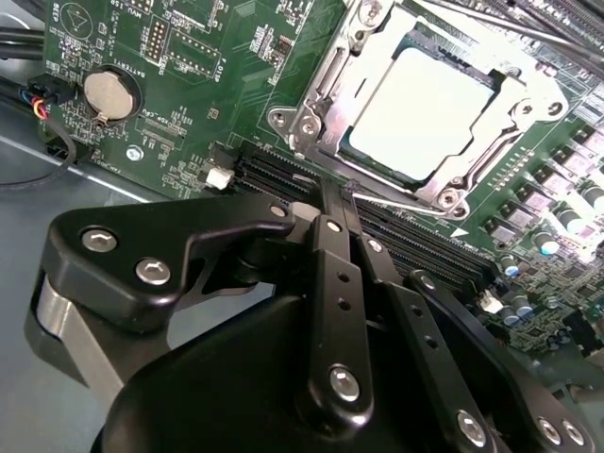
Input: Camera distance of the cpu cover seen at [326, 90]? [centimetres]
Output: about 14.3 cm
Input: Roughly how much farther back than the coin battery seen at [110, 92] is the spot at pixel [521, 276]? [centimetres]
Output: about 4.4 cm
Input: Which is the more faraway one, the spot at pixel [121, 143] or the spot at pixel [111, 25]?
Output: the spot at pixel [121, 143]
